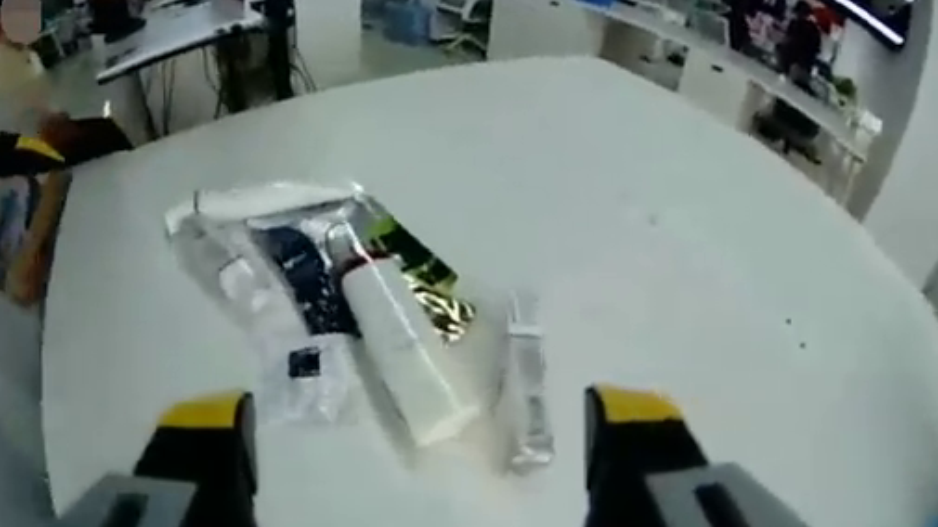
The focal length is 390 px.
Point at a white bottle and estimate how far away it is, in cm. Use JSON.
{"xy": [433, 398], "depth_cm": 18.6}
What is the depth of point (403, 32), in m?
3.322
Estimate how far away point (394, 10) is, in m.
3.289
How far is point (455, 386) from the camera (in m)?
0.191
